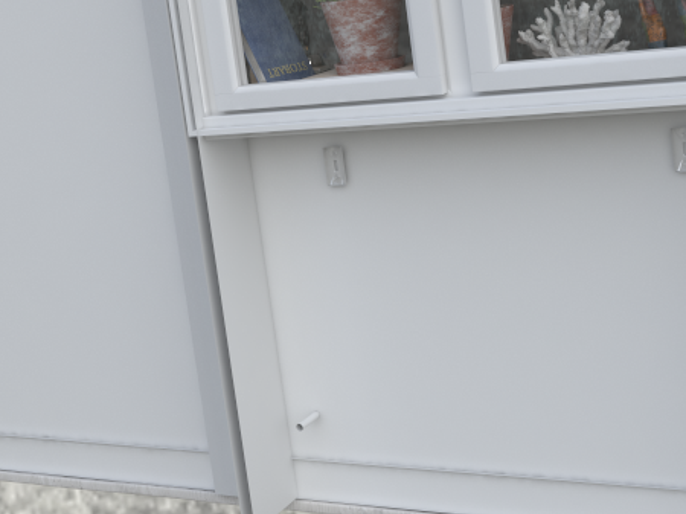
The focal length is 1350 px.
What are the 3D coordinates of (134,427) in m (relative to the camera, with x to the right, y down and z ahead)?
(-0.46, 0.38, 3.01)

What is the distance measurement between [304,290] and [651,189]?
0.74 metres

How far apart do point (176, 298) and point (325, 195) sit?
1.46 ft

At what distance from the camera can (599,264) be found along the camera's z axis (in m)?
2.42

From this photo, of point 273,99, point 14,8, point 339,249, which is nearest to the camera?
point 273,99

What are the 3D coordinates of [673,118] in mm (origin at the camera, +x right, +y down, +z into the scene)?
(554, -234, 2291)

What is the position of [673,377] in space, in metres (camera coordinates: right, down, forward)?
(0.57, 0.21, 2.41)

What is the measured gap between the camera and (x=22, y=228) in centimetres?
302

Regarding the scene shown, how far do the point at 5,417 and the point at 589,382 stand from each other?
143cm

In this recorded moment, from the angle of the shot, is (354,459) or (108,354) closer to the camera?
(354,459)

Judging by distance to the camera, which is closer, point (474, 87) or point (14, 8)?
point (474, 87)

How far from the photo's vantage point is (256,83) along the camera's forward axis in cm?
251

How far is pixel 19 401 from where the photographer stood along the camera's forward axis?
3.16 meters

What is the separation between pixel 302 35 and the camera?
8.01 ft

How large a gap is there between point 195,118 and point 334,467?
78 cm

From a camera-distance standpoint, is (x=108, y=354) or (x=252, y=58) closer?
(x=252, y=58)

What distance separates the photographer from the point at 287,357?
9.11 ft

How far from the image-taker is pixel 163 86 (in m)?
2.72

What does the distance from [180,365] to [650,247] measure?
1058 millimetres

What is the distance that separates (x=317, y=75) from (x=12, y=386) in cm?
119

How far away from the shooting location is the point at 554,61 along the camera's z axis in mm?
2220

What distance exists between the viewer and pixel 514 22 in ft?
7.39

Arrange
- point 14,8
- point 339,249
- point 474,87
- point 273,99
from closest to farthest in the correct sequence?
point 474,87 < point 273,99 < point 339,249 < point 14,8
